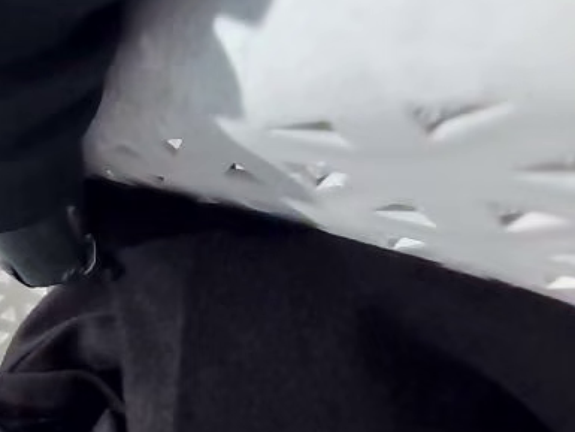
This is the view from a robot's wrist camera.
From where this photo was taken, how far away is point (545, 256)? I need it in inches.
2.7 inches
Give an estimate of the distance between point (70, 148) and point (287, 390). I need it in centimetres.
5.1 centimetres
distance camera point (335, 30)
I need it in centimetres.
4.8 centimetres
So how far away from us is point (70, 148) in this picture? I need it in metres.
0.066 metres
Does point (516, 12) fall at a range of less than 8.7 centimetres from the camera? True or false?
true
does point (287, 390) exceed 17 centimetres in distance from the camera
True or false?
false
